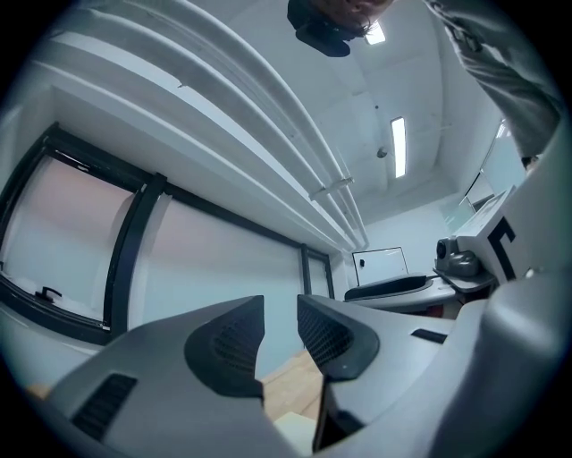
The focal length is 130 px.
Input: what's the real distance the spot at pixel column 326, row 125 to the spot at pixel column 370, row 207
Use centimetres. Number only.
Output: 231.7
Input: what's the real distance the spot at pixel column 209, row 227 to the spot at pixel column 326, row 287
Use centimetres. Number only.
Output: 197.7
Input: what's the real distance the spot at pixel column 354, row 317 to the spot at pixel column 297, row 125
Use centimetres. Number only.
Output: 83.8
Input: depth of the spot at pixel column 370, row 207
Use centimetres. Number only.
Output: 300.7
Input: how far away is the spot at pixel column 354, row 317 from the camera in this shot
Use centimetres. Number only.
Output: 6.3
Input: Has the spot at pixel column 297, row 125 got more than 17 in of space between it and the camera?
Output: Yes
